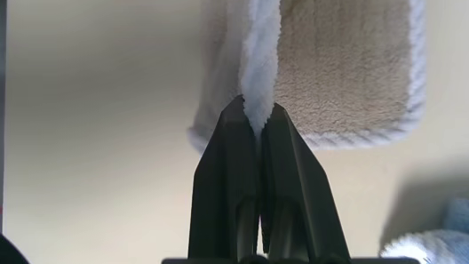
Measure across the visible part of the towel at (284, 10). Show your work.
Real span ≈ 12.1 cm
Edges: (201, 10), (422, 12)
Span in the image = sqrt((422 - 201)^2 + (12 - 10)^2) = 221 px
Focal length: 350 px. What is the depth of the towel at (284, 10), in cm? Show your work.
Distance = focal length * real span / span in the image = 350 * 12.1 / 221 = 19.2 cm
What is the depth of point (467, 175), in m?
0.197
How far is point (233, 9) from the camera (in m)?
0.189
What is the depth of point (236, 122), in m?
0.105
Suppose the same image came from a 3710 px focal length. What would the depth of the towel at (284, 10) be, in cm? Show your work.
Distance = focal length * real span / span in the image = 3710 * 12.1 / 221 = 203.1 cm
